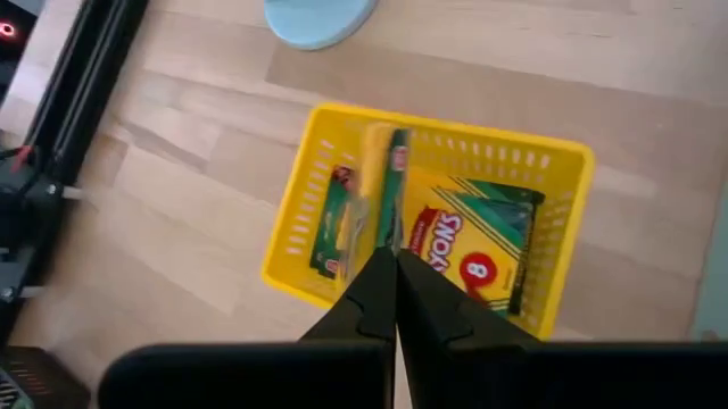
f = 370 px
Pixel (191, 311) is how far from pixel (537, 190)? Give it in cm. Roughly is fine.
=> About 28 cm, straight-line.
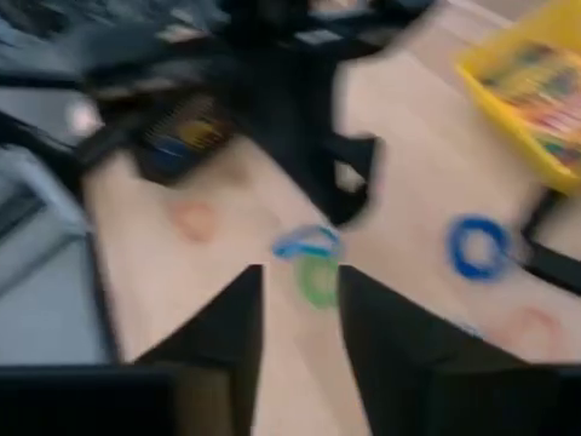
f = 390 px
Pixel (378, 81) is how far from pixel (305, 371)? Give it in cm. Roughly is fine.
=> About 34 cm, straight-line.
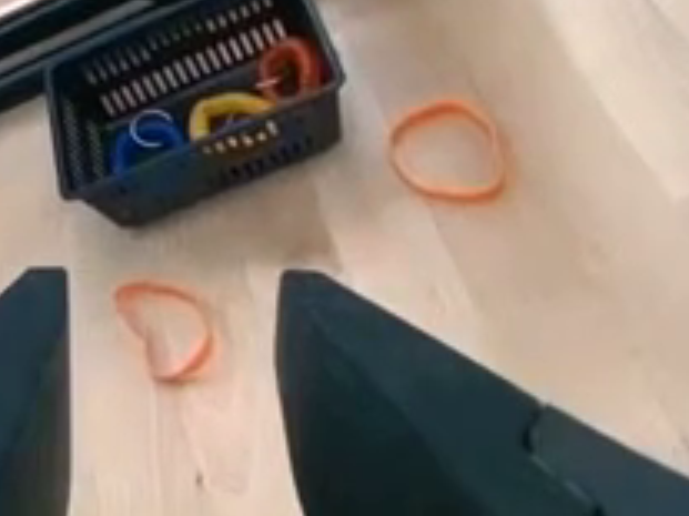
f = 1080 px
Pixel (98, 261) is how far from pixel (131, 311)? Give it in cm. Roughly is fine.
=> About 4 cm, straight-line.
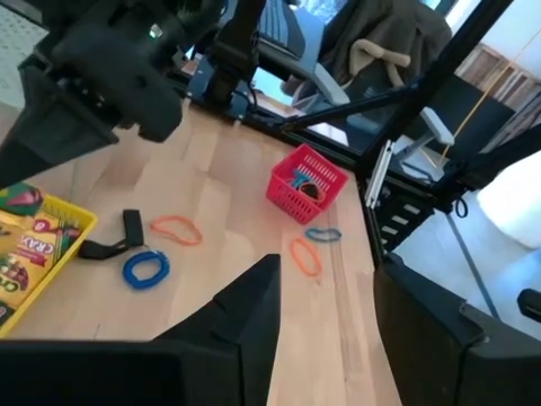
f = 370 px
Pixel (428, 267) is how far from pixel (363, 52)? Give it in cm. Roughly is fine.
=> About 132 cm, straight-line.
